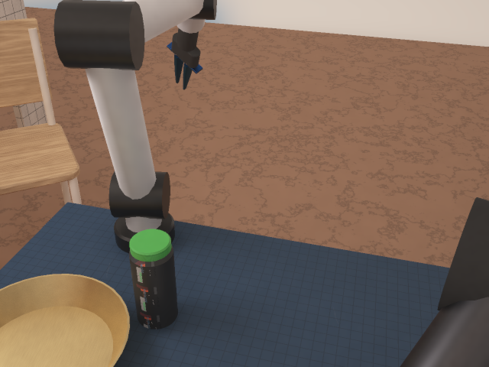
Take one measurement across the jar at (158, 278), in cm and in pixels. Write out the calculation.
Physical span ≈ 5.8 cm
Edge pixels: (132, 280), (175, 277)
Span in pixels = √((175 − 132)² + (280 − 277)²) = 43 px
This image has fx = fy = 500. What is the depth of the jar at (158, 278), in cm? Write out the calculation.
Depth = focal length × physical span / span in pixels = 500 × 5.8 / 43 = 67.4 cm
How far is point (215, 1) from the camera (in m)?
0.97
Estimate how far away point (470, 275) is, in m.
0.31
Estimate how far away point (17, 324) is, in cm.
72.6
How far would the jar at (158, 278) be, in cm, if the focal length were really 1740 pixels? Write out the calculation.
Depth = focal length × physical span / span in pixels = 1740 × 5.8 / 43 = 234.7 cm
